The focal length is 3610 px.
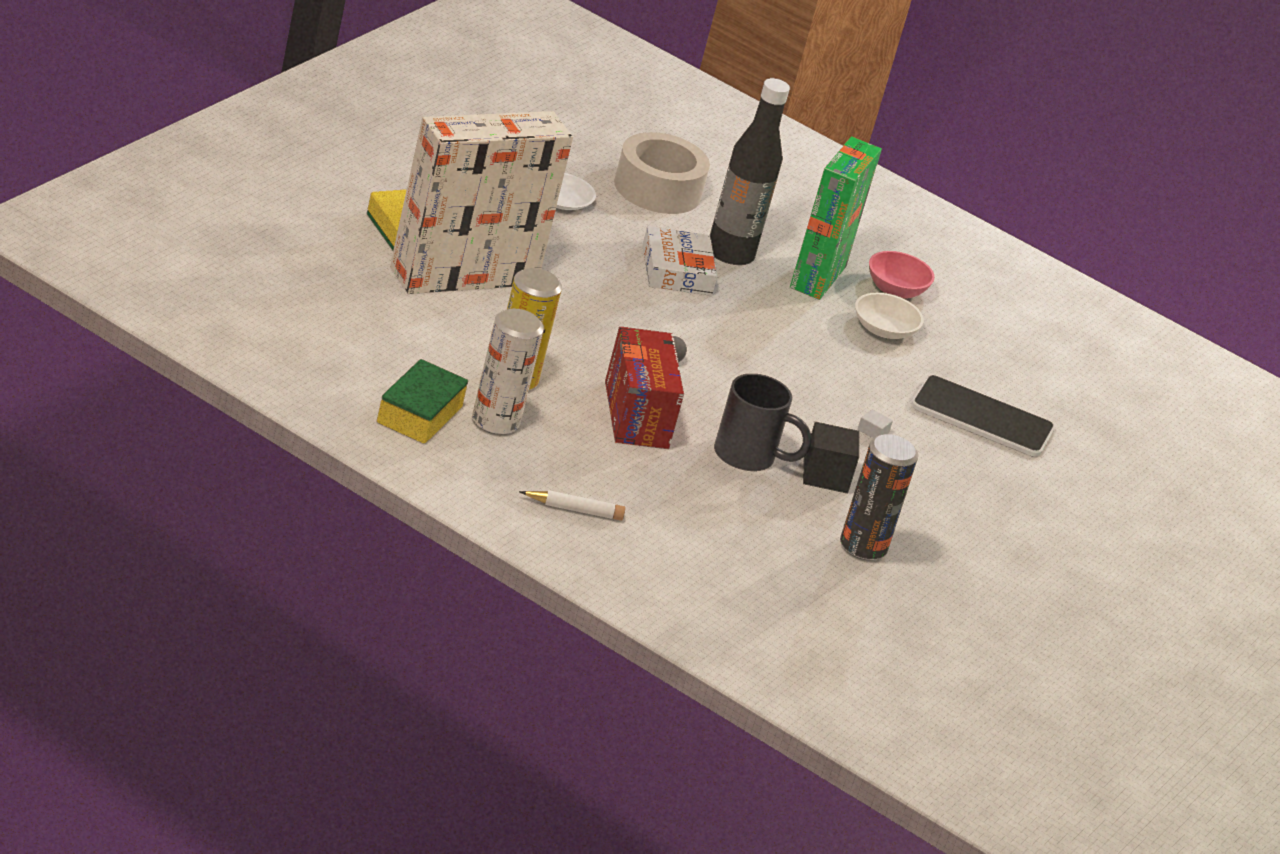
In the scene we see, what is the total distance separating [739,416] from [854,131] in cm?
175.1

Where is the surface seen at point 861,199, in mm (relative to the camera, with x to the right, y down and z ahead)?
(261, -268, 4250)

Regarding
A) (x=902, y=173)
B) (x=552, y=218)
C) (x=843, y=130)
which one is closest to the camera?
(x=552, y=218)

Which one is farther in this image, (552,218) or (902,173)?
(902,173)

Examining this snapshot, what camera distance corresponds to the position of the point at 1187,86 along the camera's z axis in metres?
6.460

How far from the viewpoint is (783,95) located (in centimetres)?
417.2

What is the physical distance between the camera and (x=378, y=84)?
444.7cm

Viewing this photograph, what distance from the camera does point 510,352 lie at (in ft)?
12.538

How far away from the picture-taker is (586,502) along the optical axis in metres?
3.794

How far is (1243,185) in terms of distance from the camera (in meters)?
6.199

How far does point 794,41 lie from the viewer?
526.2cm

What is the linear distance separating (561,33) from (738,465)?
0.935 meters

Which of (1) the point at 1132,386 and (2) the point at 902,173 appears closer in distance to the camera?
(1) the point at 1132,386

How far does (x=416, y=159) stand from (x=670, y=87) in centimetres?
66.3

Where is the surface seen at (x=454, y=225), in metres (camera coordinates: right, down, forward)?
(-0.208, -0.226, 4.041)

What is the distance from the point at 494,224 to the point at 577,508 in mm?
427

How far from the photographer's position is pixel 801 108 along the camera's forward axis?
535.8cm
